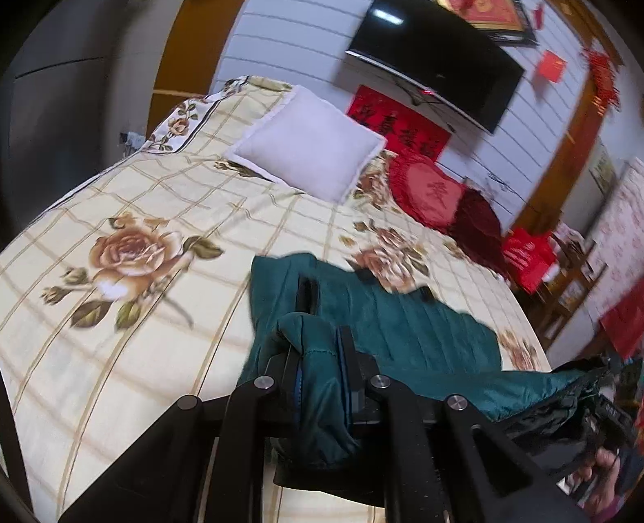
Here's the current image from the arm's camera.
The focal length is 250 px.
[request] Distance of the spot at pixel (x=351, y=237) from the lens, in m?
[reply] Roughly 0.601 metres
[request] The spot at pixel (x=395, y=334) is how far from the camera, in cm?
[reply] Roughly 30.3 centimetres
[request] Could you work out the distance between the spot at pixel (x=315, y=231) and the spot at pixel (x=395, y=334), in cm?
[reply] Roughly 32.0 centimetres
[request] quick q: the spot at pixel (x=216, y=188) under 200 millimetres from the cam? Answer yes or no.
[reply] No
